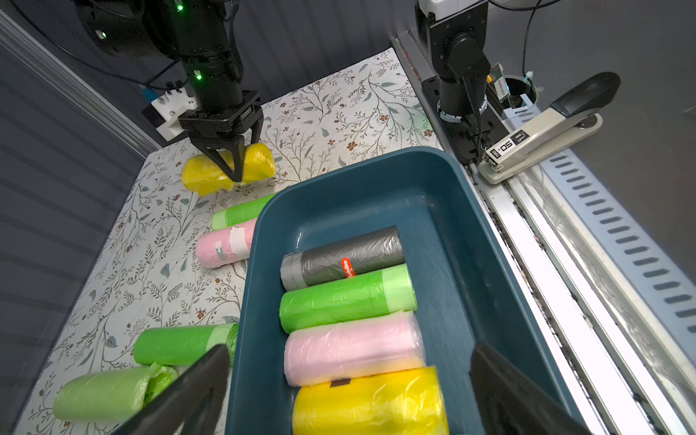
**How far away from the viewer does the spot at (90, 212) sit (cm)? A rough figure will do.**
It's 54 cm away.

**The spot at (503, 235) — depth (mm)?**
I'd estimate 283 mm.

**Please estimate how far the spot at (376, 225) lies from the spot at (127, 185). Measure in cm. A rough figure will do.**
About 68 cm.

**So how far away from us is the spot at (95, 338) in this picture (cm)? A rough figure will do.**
Roughly 39 cm.

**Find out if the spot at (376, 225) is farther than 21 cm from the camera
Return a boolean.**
true

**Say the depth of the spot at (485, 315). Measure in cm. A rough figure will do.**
23 cm.

